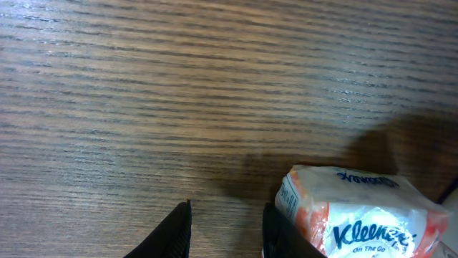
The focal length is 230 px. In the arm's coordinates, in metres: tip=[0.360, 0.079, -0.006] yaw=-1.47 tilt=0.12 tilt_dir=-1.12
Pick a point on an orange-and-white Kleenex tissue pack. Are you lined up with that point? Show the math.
Orange-and-white Kleenex tissue pack: pixel (360, 212)
Going straight down, the gripper lands at: (224, 203)
Gap right in the image ≈ 0.042 m
Gap up in the image ≈ 0.014 m, after correcting for the viewing angle (in raw pixels, the point is below the landing spot)
Image right, in the arm's axes = (cos(yaw), sin(yaw)) = (cos(-1.47), sin(-1.47)) = (0.101, -0.995)
Image up, in the arm's axes = (-sin(yaw), cos(yaw)) = (0.995, 0.101)
Move = gap right × image right + gap up × image up = 0.042 × (0.101, -0.995) + 0.014 × (0.995, 0.101) = (0.018, -0.040) m
Goal = tip + move = (0.360, 0.079) + (0.018, -0.040) = (0.378, 0.039) m
Distance to move = √(0.018² + (-0.040)²) = 0.044 m
Lined up (within 0.02 m)? 0.044 ≥ 0.02, so no
